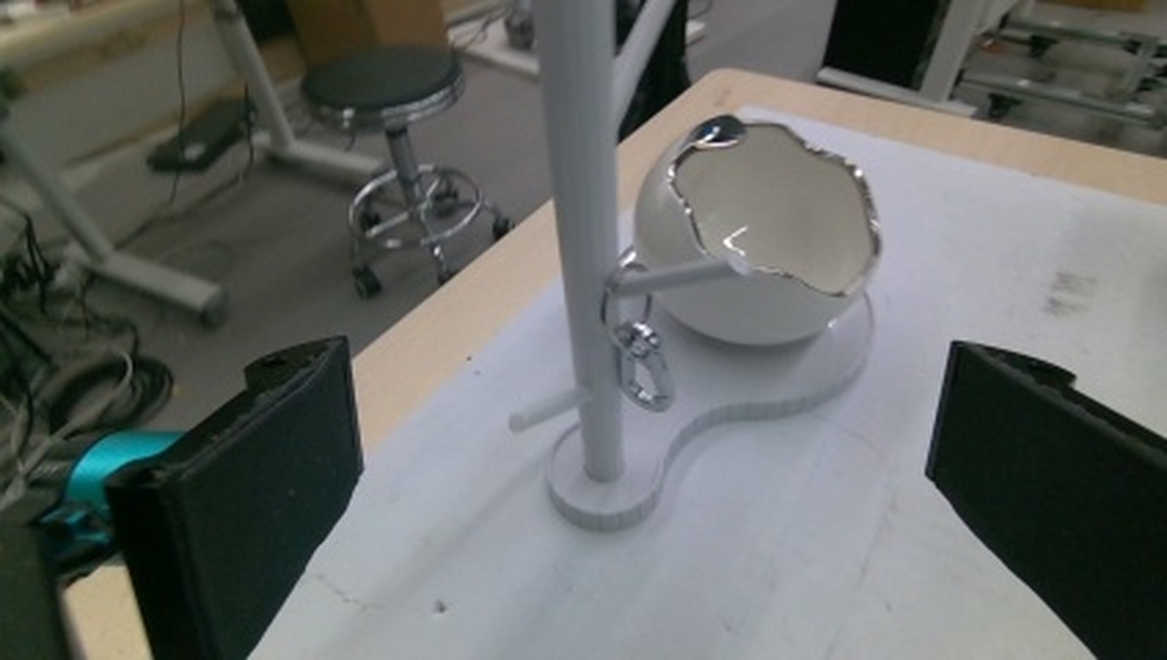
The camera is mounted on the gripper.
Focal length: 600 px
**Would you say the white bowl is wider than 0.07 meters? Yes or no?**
Yes.

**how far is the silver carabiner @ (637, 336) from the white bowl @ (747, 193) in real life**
I get 0.194 meters.

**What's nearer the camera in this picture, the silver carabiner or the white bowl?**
The silver carabiner is in front.

